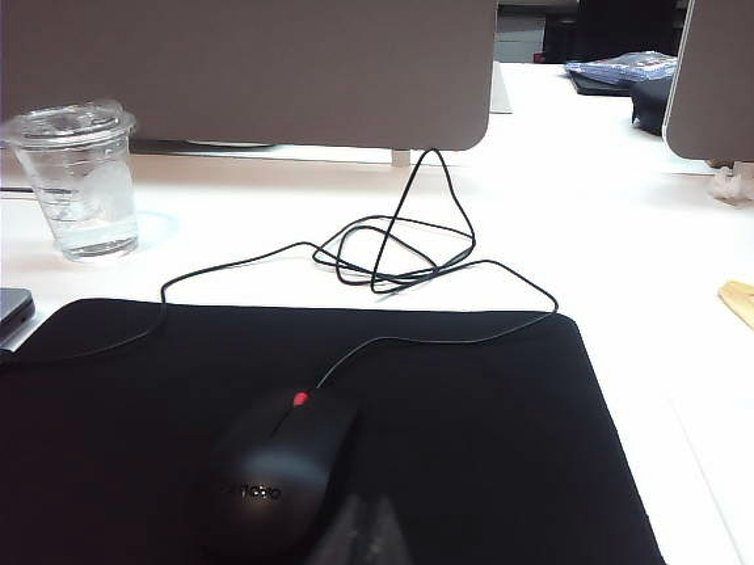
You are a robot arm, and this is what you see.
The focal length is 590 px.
Which way, and how far, should the hand shift sideways to be centered on the mouse located at (270,469)? Answer: Left 6.1 centimeters.
What's the depth to the mouse located at (270,469)? Answer: 25.8 centimeters.
